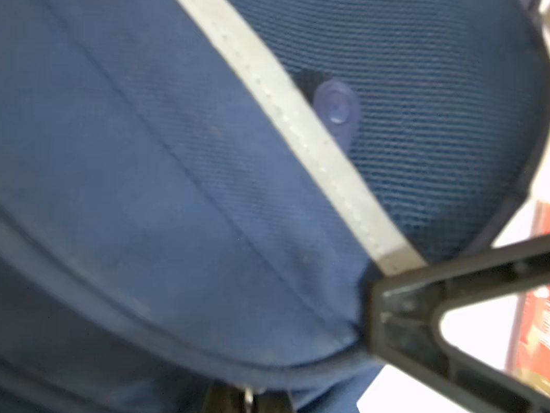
Of the pair pixel 534,354 and pixel 341,45, the one farther out is pixel 534,354.
Of the pair pixel 268,39 and pixel 149,74, the one farther out is pixel 268,39.
The scene depth at pixel 267,114 is 8.1 cm.
The camera's distance to pixel 49,5 comes out to 6.1 cm.
